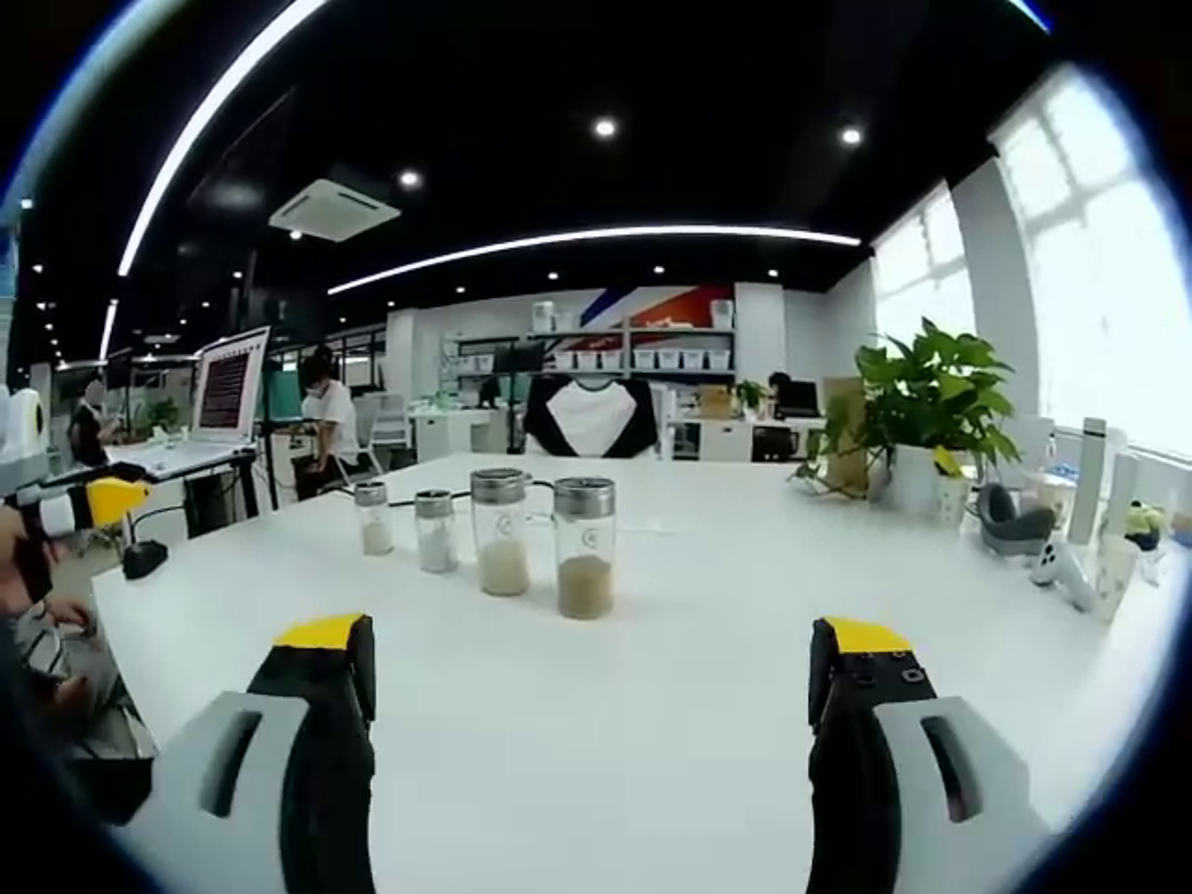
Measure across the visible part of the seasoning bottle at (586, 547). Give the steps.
Actual size ≈ 4.8 cm
Opposite edges: (557, 549), (613, 547)
Size in the image = √((613 - 557)² + (549 - 547)²) = 56 px
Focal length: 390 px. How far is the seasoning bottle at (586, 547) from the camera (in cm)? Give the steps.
Distance from the camera = focal length × actual size / size in the image = 390 × 4.8 / 56 = 33.4 cm
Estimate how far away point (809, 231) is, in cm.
288.5
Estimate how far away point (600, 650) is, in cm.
28.0
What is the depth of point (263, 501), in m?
1.493
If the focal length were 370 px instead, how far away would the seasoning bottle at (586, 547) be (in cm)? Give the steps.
Distance from the camera = focal length × actual size / size in the image = 370 × 4.8 / 56 = 31.7 cm
